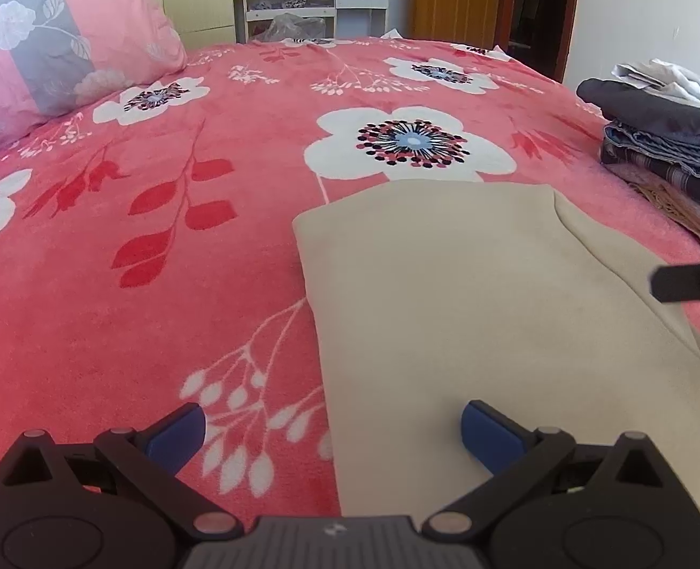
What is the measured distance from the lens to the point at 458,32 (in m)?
2.032

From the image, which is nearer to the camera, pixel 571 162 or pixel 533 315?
pixel 533 315

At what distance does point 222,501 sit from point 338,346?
8.8 centimetres

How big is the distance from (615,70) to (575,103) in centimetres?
38.0

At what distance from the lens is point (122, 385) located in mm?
196

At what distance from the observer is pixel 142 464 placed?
0.239 feet

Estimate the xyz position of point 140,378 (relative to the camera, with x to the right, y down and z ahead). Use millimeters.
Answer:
(-119, 52, 202)

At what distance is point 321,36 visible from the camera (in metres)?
1.746

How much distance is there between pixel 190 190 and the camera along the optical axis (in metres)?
0.366

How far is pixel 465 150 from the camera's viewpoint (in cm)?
44.4

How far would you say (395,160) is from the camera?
41.2 centimetres

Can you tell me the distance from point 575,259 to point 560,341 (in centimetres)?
7.7

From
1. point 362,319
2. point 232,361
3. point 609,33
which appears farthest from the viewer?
point 609,33

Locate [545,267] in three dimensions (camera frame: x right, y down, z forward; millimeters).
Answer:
(108, -11, 202)

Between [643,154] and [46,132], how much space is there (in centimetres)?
93.9

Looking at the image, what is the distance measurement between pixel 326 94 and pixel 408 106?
131 millimetres

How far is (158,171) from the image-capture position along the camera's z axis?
0.399m

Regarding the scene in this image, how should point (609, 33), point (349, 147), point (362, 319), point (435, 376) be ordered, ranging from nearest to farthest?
point (435, 376)
point (362, 319)
point (349, 147)
point (609, 33)

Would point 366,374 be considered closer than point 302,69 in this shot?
Yes

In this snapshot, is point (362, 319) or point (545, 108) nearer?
point (362, 319)

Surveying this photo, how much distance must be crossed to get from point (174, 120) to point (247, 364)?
0.475m

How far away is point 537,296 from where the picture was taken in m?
0.185

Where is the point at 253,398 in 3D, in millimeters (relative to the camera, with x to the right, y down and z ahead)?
(-50, 58, 196)
